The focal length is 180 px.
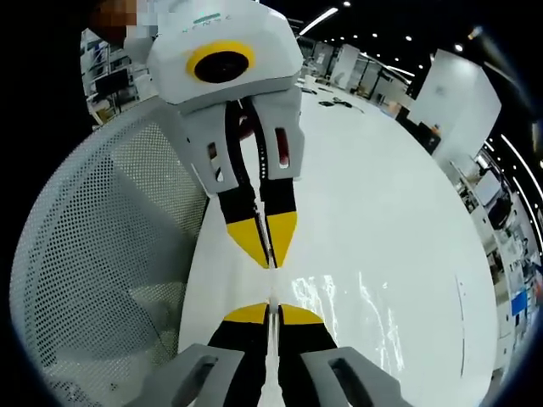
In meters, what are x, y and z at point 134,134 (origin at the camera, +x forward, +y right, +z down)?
(0.141, -0.156, -0.096)

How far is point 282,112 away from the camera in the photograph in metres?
0.087

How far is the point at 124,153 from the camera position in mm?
132

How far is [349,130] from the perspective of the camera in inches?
21.70

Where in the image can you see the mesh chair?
(93, 254)

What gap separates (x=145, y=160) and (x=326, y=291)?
270 millimetres

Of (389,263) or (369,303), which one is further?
(389,263)

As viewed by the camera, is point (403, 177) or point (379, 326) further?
point (403, 177)

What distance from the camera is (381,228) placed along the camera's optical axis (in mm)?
289

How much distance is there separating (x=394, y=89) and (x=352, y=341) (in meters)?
6.764

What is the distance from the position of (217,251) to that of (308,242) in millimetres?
121

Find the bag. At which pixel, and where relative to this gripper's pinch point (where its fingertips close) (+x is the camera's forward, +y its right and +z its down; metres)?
(339, 309), offset (0.065, 0.073, 0.059)

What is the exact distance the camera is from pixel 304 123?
1.586 feet

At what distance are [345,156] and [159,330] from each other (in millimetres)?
502

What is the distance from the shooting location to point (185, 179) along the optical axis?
227 mm

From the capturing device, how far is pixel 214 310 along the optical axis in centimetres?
16.8

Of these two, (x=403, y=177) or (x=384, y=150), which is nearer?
(x=403, y=177)

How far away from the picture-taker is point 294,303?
19.0cm

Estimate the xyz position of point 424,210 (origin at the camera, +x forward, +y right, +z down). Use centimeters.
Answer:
(37.2, 43.3, -2.4)
